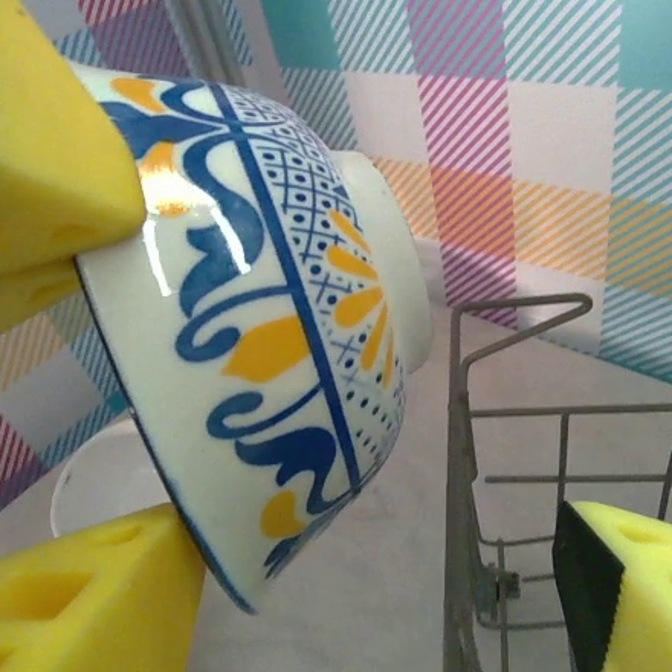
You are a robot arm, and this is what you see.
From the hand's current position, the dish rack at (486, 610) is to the right.
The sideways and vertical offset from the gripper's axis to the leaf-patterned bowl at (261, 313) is 1.7 cm to the left and 3.5 cm up.
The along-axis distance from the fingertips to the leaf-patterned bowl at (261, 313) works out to 0.7 cm.
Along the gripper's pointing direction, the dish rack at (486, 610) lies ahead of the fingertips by 19.9 cm.
